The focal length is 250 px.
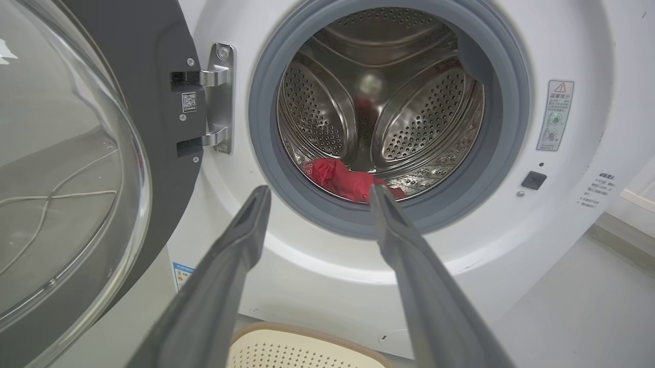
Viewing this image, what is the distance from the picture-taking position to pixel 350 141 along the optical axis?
2.442 feet

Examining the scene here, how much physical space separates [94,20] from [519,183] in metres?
0.466

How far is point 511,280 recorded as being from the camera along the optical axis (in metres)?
0.382

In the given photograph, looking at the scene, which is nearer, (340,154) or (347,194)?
(347,194)

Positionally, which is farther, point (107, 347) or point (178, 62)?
point (107, 347)

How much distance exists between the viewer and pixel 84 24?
0.172m

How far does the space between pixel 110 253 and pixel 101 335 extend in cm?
44.2

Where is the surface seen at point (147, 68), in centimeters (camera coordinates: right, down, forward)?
(-15.8, -9.7, 22.1)

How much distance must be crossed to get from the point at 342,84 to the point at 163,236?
1.748ft

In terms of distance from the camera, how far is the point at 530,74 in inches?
10.36

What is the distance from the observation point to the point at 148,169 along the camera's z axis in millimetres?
172

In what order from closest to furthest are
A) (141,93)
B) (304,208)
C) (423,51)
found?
(141,93)
(304,208)
(423,51)

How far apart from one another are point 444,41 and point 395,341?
679 mm

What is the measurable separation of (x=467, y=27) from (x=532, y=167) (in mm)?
194

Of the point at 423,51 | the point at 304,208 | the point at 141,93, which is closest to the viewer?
the point at 141,93

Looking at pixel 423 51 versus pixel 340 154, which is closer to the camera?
pixel 423 51

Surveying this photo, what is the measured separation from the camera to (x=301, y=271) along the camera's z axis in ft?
1.444

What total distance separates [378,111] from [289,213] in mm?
423

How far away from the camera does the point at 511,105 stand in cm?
27.8

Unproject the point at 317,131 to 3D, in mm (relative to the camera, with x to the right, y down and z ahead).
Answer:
(-22, -135, 752)

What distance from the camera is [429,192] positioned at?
16.30 inches

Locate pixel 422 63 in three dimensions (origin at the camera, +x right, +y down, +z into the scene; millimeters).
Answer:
(244, -284, 624)

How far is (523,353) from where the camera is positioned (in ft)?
2.033
